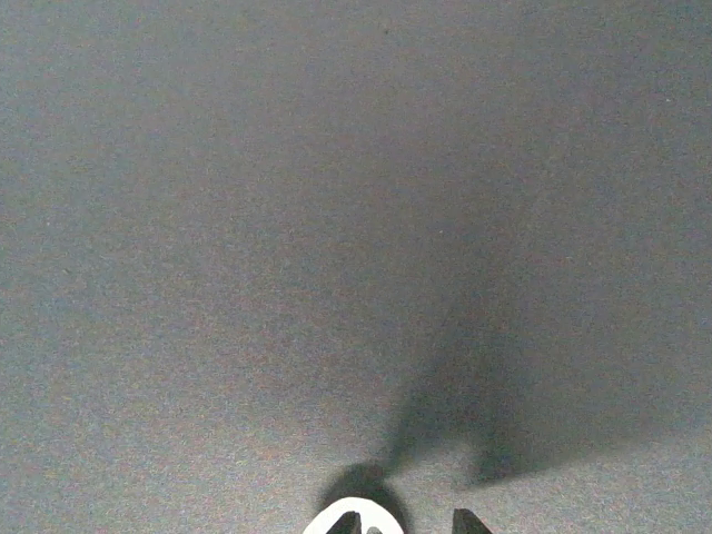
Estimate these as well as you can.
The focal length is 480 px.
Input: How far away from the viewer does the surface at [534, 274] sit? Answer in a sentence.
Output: The distance from the camera to the surface at [534, 274] is 11.8 centimetres.
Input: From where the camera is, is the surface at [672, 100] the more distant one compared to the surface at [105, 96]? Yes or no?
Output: no
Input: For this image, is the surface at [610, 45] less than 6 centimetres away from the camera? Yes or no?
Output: no
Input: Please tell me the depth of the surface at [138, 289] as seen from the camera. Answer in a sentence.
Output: Measured from the camera, the surface at [138, 289] is 13.8 centimetres away.
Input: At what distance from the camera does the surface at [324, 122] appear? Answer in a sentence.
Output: Looking through the camera, the surface at [324, 122] is about 13.2 centimetres away.
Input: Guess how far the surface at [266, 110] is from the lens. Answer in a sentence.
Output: From the lens, the surface at [266, 110] is about 13.5 centimetres away.
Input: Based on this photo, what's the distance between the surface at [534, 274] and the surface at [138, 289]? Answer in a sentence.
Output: Measured point to point, the surface at [534, 274] and the surface at [138, 289] are 10.7 centimetres apart.
